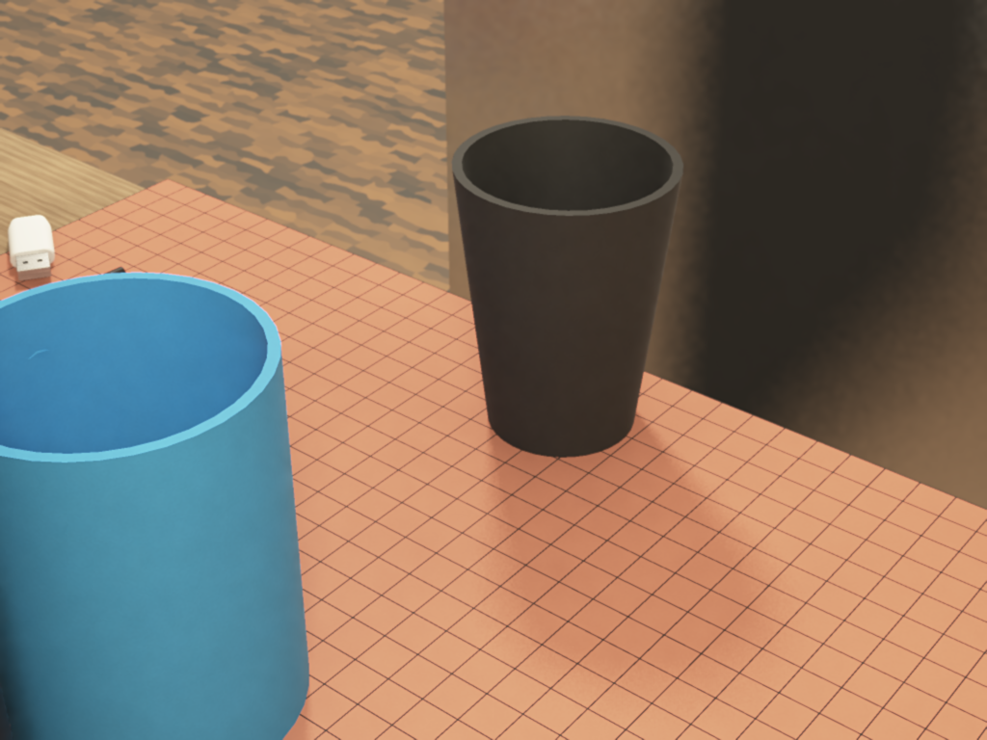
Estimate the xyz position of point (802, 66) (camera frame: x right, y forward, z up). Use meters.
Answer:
(0.165, 0.847, 0.162)

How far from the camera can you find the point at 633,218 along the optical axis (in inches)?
17.64

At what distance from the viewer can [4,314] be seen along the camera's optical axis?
0.38m

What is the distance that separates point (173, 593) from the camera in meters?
0.35

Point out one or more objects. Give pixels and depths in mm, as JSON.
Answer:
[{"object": "plug", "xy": [31, 247], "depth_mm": 601}, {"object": "mug", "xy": [149, 532], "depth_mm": 339}]

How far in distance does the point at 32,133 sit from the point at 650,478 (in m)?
2.22

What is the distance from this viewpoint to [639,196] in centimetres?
49.5

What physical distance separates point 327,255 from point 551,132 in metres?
0.14

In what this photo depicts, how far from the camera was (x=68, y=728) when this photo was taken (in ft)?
1.21

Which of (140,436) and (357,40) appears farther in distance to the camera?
(357,40)

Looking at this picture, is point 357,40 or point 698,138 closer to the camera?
point 698,138

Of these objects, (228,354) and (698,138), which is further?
(698,138)

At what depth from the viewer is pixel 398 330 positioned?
0.56 m

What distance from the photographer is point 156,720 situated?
36.7 centimetres

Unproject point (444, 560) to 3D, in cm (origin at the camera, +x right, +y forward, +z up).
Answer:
(-1.4, 45.7, -5.5)

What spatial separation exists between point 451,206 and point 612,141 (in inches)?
22.69

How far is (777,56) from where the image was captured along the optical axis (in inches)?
33.63

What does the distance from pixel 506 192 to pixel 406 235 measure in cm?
173.9
